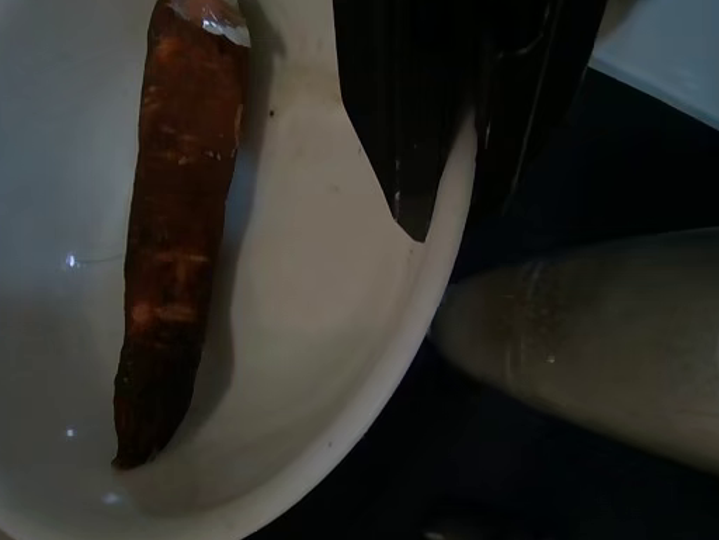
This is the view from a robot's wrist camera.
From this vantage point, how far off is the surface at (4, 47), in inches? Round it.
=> 7 inches
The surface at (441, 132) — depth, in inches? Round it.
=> 3 inches
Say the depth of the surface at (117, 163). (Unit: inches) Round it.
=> 6 inches
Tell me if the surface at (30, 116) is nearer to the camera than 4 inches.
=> nope
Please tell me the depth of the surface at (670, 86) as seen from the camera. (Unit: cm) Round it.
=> 83 centimetres
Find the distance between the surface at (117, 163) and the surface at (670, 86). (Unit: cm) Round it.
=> 89 centimetres
